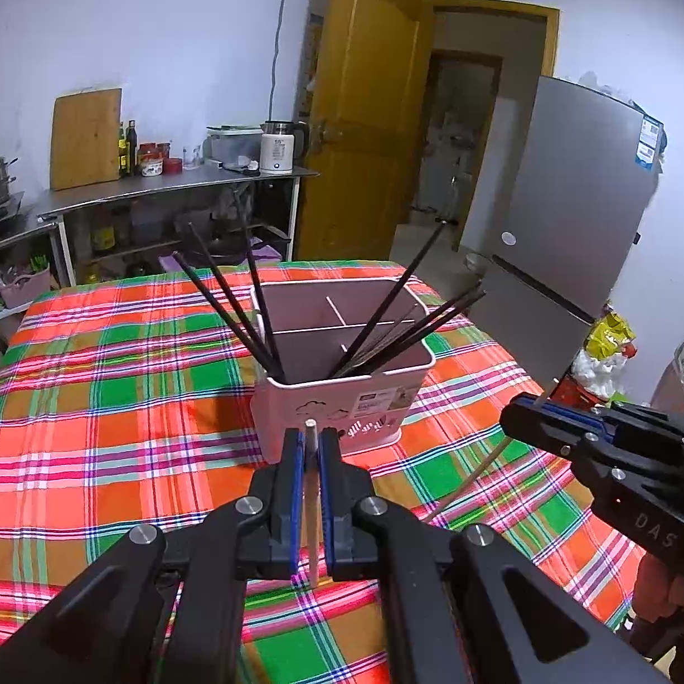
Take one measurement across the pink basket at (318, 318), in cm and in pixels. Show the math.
Physical size: about 16.8 cm
Opposite edges: (337, 280), (347, 454)
Size in pixels = sqrt((347 - 337)^2 + (454 - 280)^2) = 174 px
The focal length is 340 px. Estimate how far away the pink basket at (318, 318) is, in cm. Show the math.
Distance from the camera = focal length * physical size / size in pixels = 340 * 16.8 / 174 = 32.8 cm
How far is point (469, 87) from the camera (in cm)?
241.5
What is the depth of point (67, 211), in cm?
86.8
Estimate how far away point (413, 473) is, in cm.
31.5
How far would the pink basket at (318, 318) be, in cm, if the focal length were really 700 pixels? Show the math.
Distance from the camera = focal length * physical size / size in pixels = 700 * 16.8 / 174 = 67.6 cm
